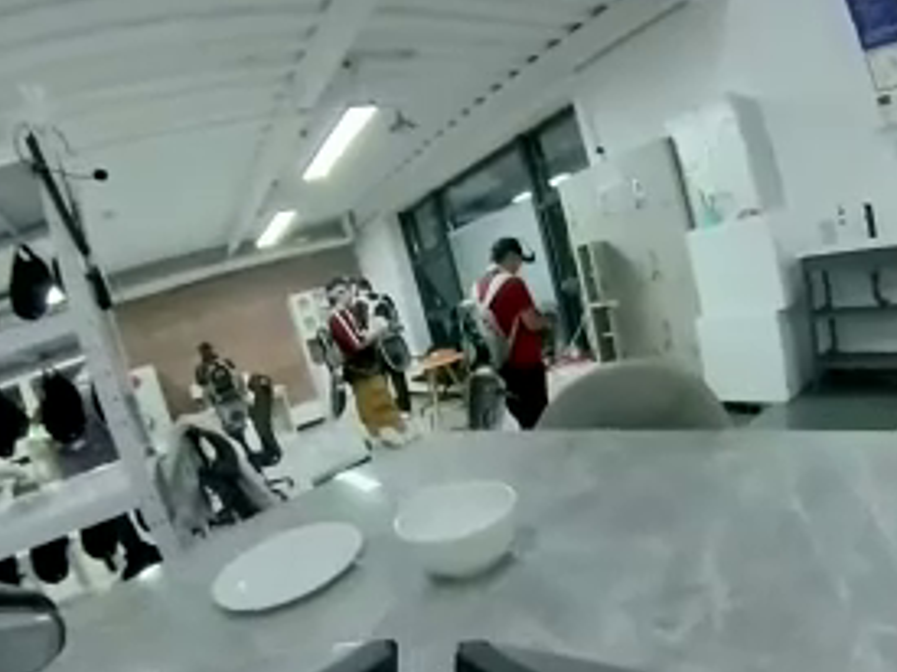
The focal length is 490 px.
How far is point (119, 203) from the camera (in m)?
3.627
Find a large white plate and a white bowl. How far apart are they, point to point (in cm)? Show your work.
Large white plate: at (282, 572), depth ≈ 45.7 cm
White bowl: at (461, 536), depth ≈ 34.1 cm
Gap in the image plane ≈ 17.9 cm
Depth gap = 45.7 - 34.1 = 11.6 cm
Distance = sqrt(gap in the image plane^2 + depth gap^2) = sqrt(17.9^2 + 11.6^2) = 21.3 cm
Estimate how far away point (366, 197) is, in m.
4.847
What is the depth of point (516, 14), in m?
2.640
